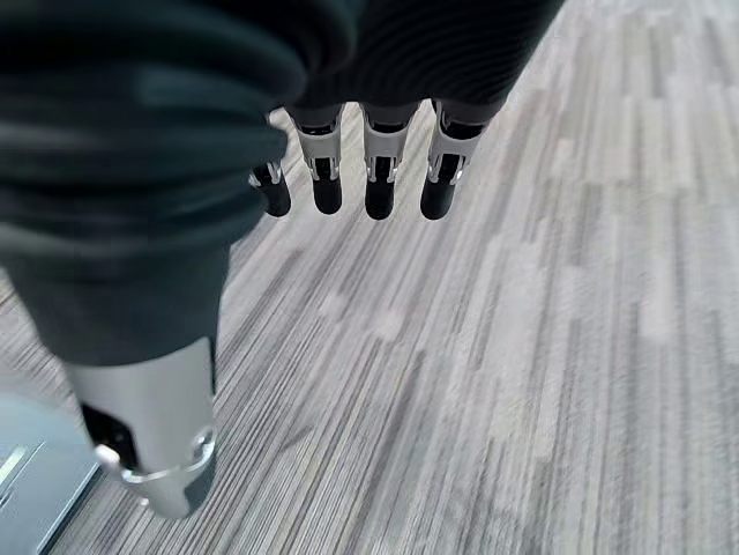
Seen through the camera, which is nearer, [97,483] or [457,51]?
[457,51]

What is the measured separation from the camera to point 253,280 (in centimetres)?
64.9

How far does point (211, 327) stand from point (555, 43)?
1230mm

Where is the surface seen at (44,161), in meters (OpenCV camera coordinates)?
(-0.035, -0.015, 0.042)

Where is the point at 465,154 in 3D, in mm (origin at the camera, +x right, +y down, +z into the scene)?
(38, -47, 121)

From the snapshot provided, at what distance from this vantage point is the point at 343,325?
1.873ft

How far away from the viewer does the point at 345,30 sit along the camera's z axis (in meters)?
0.05

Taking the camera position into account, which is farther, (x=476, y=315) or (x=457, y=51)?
(x=476, y=315)

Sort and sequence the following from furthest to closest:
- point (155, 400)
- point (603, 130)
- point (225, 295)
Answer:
point (603, 130), point (225, 295), point (155, 400)

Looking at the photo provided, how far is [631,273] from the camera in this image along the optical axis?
554mm

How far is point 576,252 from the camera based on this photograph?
0.59 m

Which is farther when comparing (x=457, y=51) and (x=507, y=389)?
(x=507, y=389)

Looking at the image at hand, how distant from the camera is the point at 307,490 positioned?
0.45 meters

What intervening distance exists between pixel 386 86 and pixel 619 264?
2.105 feet

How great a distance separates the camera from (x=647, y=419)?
44.4 cm

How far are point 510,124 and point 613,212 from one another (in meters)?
0.30

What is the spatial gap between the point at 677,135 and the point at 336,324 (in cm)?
75.5

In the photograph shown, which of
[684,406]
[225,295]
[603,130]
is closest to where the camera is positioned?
[684,406]

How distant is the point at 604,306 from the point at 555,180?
27.7 cm

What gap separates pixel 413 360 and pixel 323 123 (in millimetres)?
439

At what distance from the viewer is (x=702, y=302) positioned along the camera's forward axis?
1.679 ft

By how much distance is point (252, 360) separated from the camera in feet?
1.84

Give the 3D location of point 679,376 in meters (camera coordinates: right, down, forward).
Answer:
(0.418, 0.103, 0.464)
